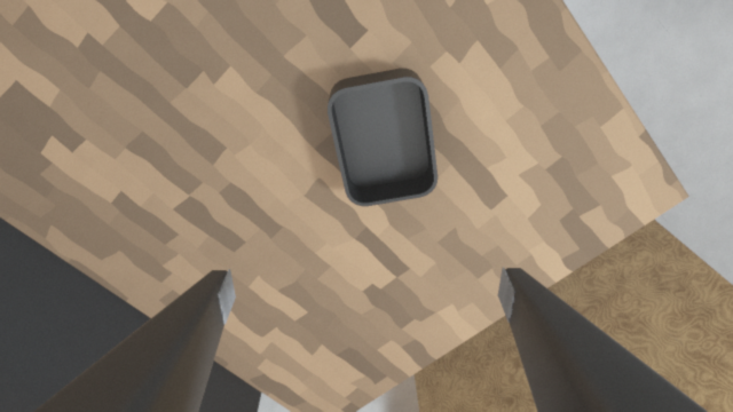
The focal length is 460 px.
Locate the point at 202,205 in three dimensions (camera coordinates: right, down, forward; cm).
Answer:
(-16.0, -0.1, 44.8)

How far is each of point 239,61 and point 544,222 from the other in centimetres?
32.8

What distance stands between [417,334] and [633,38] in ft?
3.399

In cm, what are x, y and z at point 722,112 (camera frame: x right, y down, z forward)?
(96.0, -25.2, 124.4)

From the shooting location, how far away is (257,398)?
2.639ft

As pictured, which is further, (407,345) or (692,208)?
(692,208)

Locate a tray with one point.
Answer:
(384, 136)

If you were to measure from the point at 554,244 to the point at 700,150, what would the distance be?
3.671ft

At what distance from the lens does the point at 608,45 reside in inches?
45.50

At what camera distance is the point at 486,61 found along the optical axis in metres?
0.391

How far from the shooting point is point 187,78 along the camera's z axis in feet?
1.286

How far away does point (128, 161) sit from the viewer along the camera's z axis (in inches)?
16.75

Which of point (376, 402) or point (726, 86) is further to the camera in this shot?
point (376, 402)

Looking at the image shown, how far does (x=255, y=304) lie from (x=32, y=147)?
0.259 meters

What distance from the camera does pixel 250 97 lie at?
0.401 meters

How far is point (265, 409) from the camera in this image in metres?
1.737

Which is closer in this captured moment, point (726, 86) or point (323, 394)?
point (323, 394)

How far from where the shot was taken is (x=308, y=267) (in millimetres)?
485
